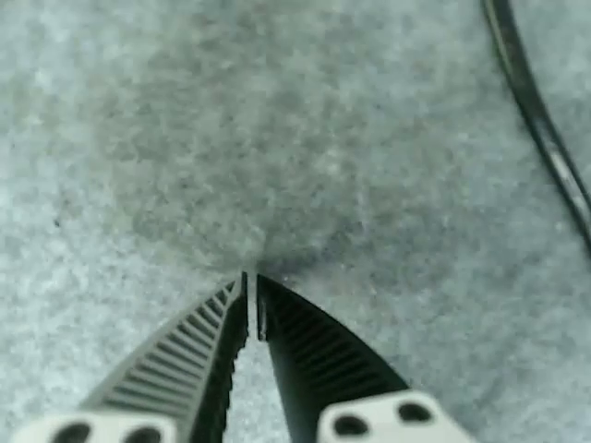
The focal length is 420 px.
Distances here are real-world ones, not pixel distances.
Measure how far the spot at (x=157, y=373) and the spot at (x=167, y=90) are from each other. Reply in plain English.
Answer: Around 6.7 cm, point to point.
Checking: how far is the spot at (x=433, y=330) from the spot at (x=476, y=293)? Reply in plain English.
Answer: Best guess: 1.7 cm.
Camera distance of the spot at (x=476, y=293)? Reply in plain English.
Answer: It's about 12.5 cm away.
Looking at this photo, what's the depth of the spot at (x=433, y=330)? Reply in plain English.
Answer: I'd estimate 12.9 cm.
Tell me how far it is between the spot at (x=111, y=261) and the spot at (x=50, y=85). Reply in plain English.
Answer: About 5.0 cm apart.
